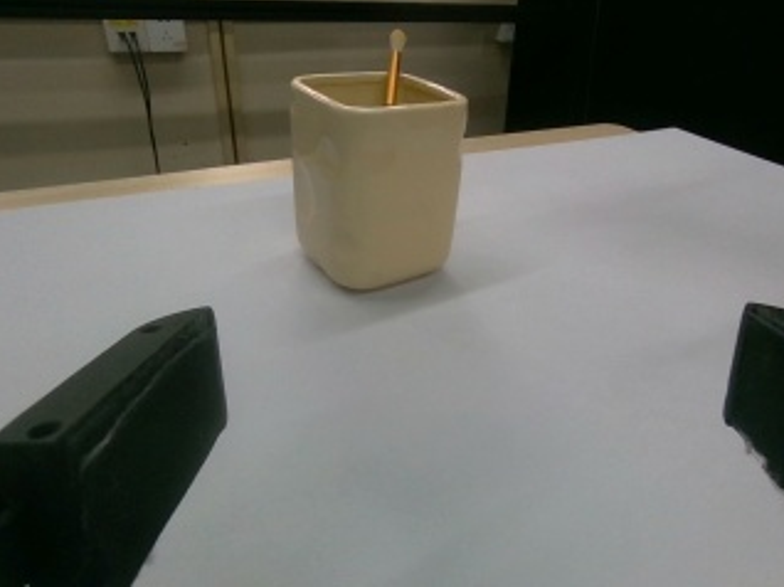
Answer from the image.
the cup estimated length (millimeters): 136
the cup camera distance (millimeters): 273
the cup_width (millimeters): 96
